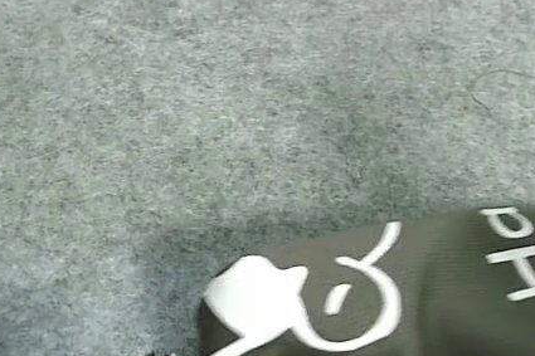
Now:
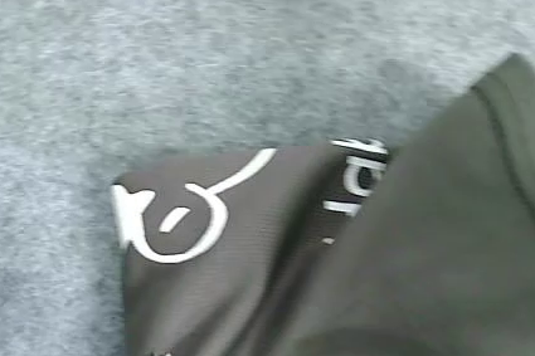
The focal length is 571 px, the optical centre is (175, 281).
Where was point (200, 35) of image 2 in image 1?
[140, 112]
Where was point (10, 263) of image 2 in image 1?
out of view
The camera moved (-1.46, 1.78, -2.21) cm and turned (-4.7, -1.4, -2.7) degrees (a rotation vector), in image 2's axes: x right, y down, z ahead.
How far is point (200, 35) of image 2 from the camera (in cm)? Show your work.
In image 1: (140, 112)
Lens distortion: small
Corrected for the turn = (140, 112) rotated by (4.7, 1.4, 2.7) degrees = (163, 59)
Parallax in x = 163 − 200 = -37 px
Pixels from centre = 163 − 175 = -12 px
Depth = (focal length × move right − pixels from centre × move ahead) / parallax = (571 × (-1.46) − (-12) × (-2.21)) / (-37) = (-833.66 − 26.52) / (-37) = -860.18 / (-37) = 23.2 cm
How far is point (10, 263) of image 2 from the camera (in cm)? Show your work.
In image 1: out of view, so can't triangulate
Estimated depth ≈ 20.2 cm
